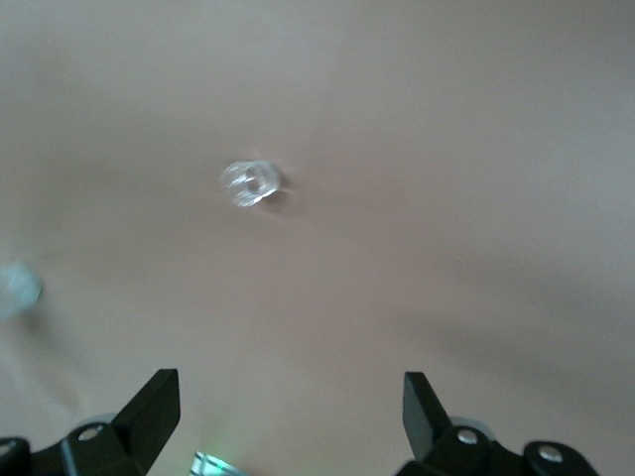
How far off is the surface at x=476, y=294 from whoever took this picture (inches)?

17.8 inches

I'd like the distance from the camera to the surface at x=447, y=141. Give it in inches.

16.3 inches

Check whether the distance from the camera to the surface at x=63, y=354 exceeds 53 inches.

no

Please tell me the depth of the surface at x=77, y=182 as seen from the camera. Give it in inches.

21.2 inches

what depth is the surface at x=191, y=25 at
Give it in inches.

17.5 inches

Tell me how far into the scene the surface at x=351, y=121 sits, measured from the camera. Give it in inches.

17.0 inches

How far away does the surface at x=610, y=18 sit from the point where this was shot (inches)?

14.0 inches

